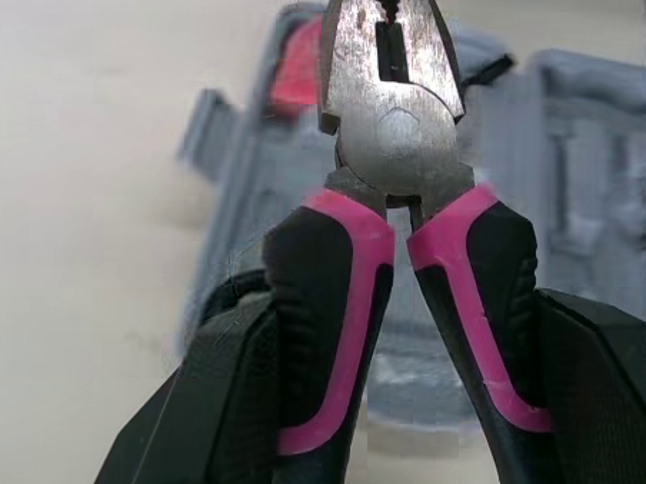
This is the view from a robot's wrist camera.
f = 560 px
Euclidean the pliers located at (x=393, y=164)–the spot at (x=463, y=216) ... 22 millimetres
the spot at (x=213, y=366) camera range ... 70 millimetres
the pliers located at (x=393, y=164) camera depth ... 105 millimetres
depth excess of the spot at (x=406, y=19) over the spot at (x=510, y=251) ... 24 millimetres
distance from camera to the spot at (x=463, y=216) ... 88 millimetres
